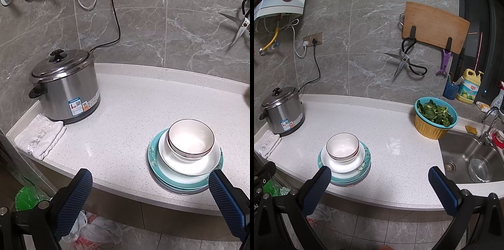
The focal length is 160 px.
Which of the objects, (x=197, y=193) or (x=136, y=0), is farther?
(x=136, y=0)

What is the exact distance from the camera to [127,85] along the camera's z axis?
94.8cm

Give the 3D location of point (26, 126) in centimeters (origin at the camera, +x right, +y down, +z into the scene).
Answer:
(-51.1, 0.7, 73.2)

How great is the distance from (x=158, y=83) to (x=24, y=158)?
87.7 centimetres

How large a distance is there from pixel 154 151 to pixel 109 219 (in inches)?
44.52

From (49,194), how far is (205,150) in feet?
4.068

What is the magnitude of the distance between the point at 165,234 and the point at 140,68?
1.370 meters

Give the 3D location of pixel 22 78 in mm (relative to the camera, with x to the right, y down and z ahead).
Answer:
(-516, -227, 670)

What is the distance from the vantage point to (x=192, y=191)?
0.438m

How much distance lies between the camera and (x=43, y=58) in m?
0.762

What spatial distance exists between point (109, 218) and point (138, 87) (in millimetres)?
1125

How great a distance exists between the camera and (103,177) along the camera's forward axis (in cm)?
53.6

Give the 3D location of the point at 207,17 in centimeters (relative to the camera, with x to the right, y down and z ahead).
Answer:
(39.5, -56.0, 61.9)

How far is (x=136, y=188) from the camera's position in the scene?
49.6 cm

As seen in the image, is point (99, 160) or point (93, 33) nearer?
point (99, 160)

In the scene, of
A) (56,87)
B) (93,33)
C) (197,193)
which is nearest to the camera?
(197,193)

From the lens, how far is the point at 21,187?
4.477 ft

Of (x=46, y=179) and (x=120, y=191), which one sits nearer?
(x=120, y=191)

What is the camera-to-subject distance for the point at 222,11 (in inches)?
22.01

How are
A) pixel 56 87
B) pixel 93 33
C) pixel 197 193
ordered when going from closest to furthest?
pixel 197 193, pixel 56 87, pixel 93 33

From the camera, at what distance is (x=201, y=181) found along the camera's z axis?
44.0 centimetres

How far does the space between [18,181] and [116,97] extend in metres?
1.259

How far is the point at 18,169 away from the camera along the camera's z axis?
3.435 ft
